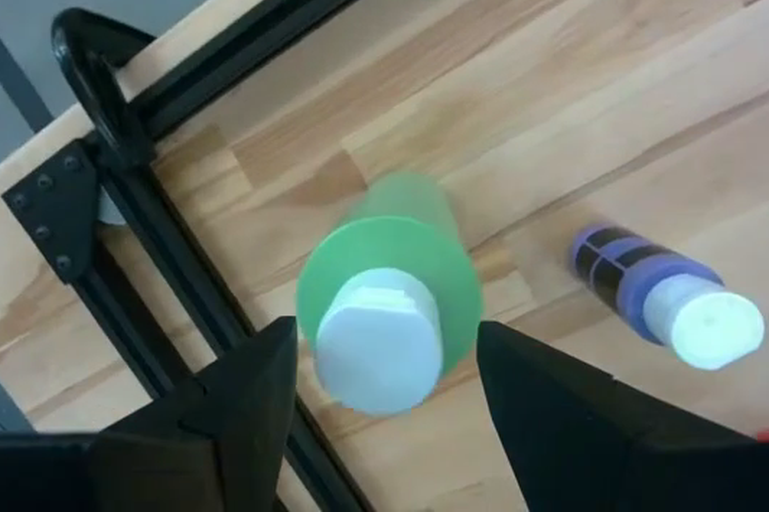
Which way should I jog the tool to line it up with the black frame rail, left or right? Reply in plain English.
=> Left, that's it.
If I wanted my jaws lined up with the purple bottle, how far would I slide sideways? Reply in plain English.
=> Roughly 3.9 inches right.
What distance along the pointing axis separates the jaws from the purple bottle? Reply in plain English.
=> It's 2.0 inches.
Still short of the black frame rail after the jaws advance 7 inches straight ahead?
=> no
